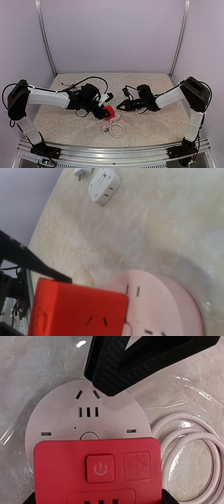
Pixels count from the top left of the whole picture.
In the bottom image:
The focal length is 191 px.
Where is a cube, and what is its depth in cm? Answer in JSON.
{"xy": [98, 481], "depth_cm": 7.7}
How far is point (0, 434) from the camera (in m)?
0.168
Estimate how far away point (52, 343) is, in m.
0.201
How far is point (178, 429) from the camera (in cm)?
18.5
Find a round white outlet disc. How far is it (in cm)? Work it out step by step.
Location: (61, 412)
Edges: (25, 432), (136, 401)
Span in the image = sqrt((136 - 25)^2 + (432 - 401)^2) = 115 px
Real span ≈ 9.3 cm
Depth = focal length * real span / span in the image = 191 * 9.3 / 115 = 15.4 cm
